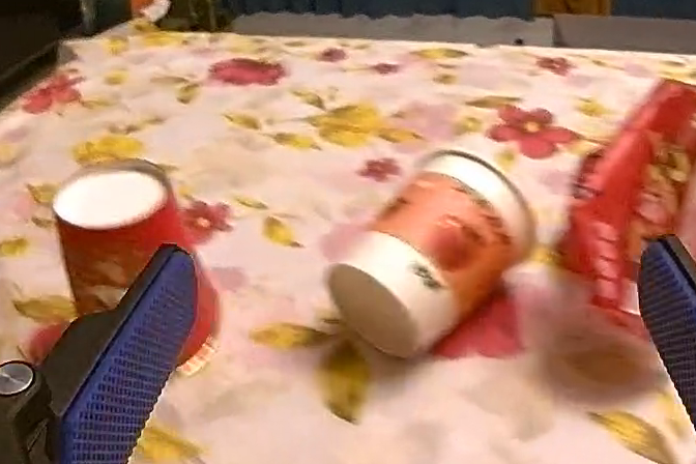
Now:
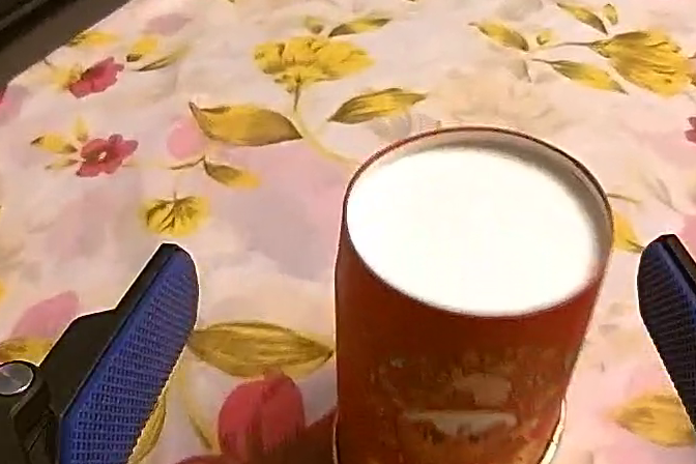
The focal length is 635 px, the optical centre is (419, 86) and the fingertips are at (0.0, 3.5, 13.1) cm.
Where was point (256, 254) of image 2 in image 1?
[61, 264]
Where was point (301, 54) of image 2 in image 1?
[101, 148]
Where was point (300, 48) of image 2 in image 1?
[101, 143]
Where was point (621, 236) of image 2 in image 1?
[283, 238]
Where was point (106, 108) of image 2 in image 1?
out of view
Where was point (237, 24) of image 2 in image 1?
[62, 130]
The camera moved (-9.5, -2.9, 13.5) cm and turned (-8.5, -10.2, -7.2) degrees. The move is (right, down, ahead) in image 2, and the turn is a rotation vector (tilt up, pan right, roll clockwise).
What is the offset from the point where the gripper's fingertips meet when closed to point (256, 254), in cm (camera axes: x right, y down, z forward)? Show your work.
Match in image 1: (61, 264)
Lens distortion: too large to triangulate
Depth by eye ≈ 20.9 cm
Right of the camera ≈ -5.6 cm
Down from the camera ≈ 5.8 cm
From the fingertips = (right, down, depth) − fingertips = (-5.6, 5.8, 20.9) − (0.0, 3.5, 13.1) = (-5.6, 2.3, 7.8) cm
Would the fingertips close on that exact spot? no
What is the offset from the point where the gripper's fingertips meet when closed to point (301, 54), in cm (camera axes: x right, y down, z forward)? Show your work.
Match in image 1: (101, 148)
Lens distortion: too large to triangulate
Depth by eye ≈ 32.9 cm
Right of the camera = (x − centre x) × depth ÷ focal length = (301 − 419) × 32.9 ÷ 635 = -6.1 cm
Down from the camera = (y − centre y) × depth ÷ focal length = (54 − 86) × 32.9 ÷ 635 = -1.7 cm
From the fingertips = (right, down, depth) − fingertips = (-6.1, -1.7, 32.9) − (0.0, 3.5, 13.1) = (-6.1, -5.2, 19.8) cm
Would the fingertips close on that exact spot? no
